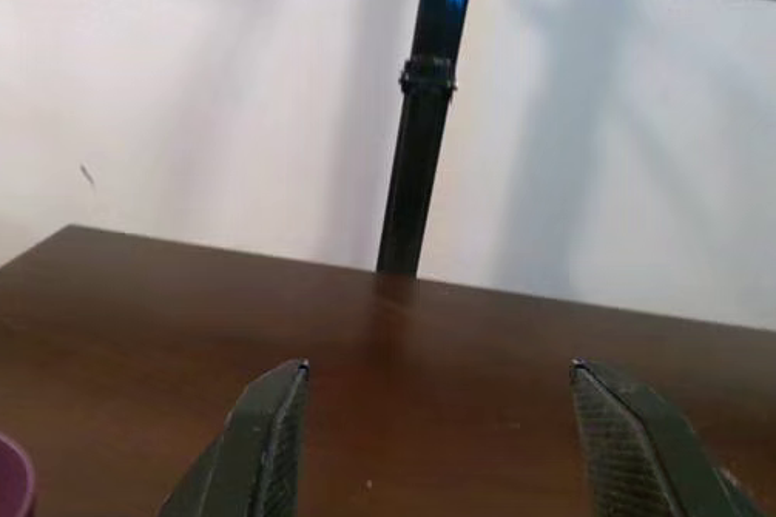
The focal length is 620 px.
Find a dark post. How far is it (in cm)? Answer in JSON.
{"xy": [428, 74], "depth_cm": 58.1}
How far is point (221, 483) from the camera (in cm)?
7.6
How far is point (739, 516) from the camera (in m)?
0.071
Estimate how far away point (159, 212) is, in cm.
73.7
